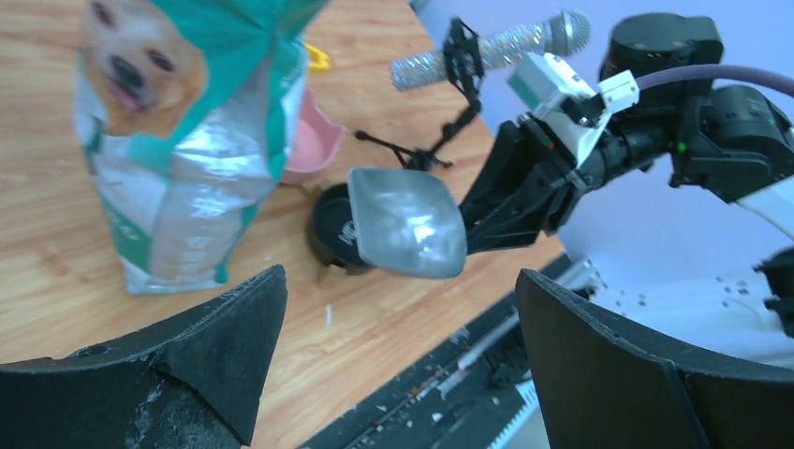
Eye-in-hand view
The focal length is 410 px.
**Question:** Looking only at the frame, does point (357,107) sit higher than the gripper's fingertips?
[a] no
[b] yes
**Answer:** [b] yes

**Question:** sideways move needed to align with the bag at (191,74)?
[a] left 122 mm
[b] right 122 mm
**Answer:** [a] left 122 mm

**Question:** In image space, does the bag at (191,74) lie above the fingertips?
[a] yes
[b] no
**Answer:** [a] yes

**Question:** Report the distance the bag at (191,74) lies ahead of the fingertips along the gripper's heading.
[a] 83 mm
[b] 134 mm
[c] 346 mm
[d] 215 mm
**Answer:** [b] 134 mm

